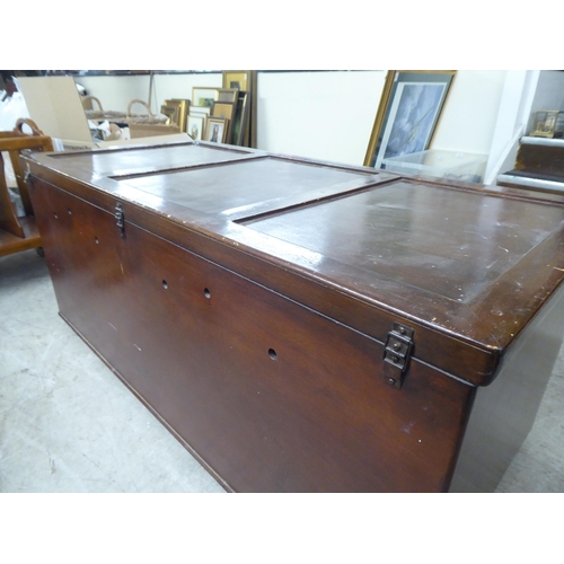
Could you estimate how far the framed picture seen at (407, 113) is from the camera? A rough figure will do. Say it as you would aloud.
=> twelve feet
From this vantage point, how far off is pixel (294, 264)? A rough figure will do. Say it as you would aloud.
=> six feet
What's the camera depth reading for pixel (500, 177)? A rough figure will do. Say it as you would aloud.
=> ten feet
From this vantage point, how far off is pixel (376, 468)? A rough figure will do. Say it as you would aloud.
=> six feet
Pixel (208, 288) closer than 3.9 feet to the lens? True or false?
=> false
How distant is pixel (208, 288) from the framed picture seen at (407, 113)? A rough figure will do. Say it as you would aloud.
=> seven feet
